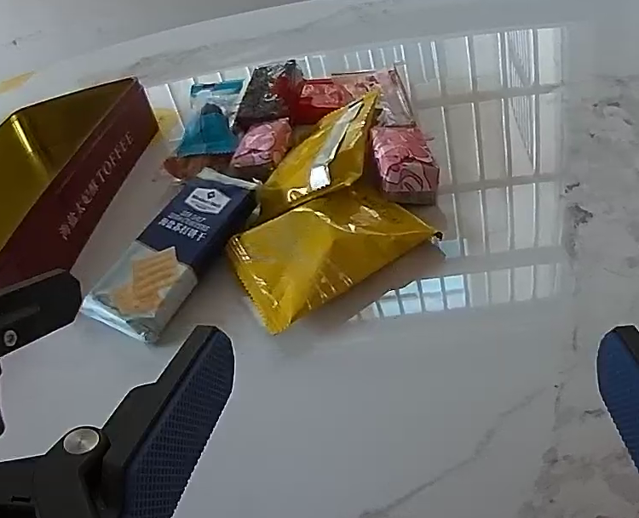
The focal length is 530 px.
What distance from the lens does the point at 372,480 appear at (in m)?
0.186

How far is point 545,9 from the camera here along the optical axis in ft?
1.516

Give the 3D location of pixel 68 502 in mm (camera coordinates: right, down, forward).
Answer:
(-38, 36, 66)

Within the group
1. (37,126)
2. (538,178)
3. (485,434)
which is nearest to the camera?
(485,434)

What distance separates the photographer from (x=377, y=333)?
0.235m

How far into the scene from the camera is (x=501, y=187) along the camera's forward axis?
11.14 inches

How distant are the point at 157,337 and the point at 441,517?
0.165 meters

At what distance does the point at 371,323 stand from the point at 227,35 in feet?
1.651

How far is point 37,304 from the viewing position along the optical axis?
0.488 ft

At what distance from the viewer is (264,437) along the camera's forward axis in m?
0.212

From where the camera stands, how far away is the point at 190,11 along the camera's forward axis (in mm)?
1217

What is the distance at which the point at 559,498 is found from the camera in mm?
159

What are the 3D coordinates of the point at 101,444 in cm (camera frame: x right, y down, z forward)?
(-3.7, 3.2, 8.0)

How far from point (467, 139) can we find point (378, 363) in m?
0.175

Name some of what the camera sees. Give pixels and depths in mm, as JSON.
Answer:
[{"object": "snacks", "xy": [332, 259], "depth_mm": 250}]

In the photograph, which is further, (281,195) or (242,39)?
(242,39)

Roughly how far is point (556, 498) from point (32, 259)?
306mm

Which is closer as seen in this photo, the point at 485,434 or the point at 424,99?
the point at 485,434
